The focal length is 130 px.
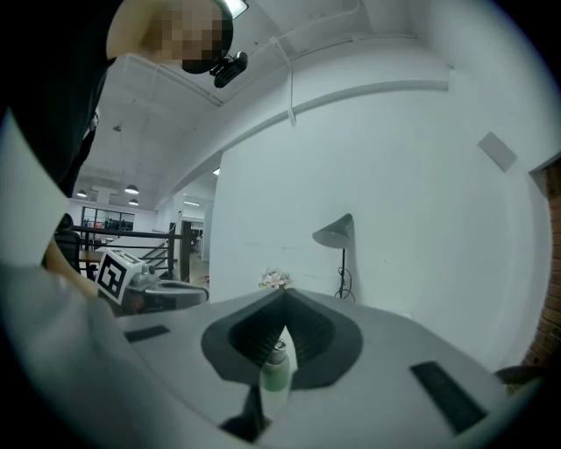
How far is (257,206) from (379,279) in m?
0.94

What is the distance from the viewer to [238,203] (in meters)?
1.18

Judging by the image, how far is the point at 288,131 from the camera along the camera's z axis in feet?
3.15

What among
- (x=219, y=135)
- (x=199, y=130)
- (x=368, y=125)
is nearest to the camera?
(x=368, y=125)

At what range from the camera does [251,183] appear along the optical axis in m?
1.12

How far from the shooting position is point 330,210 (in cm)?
71.5

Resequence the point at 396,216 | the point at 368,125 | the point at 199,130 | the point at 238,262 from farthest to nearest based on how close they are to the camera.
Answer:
the point at 199,130 → the point at 238,262 → the point at 368,125 → the point at 396,216

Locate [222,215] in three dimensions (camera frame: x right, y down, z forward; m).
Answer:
(-0.662, -0.084, 1.321)

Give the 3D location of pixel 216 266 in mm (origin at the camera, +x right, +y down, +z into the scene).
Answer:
(-725, 461, 1287)

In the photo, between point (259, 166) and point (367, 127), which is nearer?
point (367, 127)

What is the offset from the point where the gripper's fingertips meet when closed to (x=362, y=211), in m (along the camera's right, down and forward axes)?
(0.407, -0.112, 0.513)

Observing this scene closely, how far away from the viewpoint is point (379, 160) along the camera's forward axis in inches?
23.10

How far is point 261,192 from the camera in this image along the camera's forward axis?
1025mm

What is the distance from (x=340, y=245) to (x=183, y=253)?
106.48 inches

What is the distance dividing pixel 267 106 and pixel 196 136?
2441 millimetres

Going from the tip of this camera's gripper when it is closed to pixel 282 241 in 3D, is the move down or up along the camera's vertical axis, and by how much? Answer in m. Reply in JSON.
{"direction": "down", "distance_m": 0.068}

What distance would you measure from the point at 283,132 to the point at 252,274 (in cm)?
119.8

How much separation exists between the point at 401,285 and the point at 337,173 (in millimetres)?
677

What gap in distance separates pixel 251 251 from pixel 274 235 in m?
0.26

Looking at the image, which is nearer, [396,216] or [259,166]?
[396,216]

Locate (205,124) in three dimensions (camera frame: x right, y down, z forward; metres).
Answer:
(-1.751, -2.197, 2.255)

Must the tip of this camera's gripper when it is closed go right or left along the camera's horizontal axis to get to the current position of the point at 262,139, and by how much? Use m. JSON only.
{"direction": "left", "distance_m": 0.203}

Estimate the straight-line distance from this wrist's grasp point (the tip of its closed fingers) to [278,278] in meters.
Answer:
0.56

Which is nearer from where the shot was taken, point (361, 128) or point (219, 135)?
point (361, 128)

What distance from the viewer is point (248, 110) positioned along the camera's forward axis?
1.33 m

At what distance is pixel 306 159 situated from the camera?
0.84 m

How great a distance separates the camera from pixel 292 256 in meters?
0.81
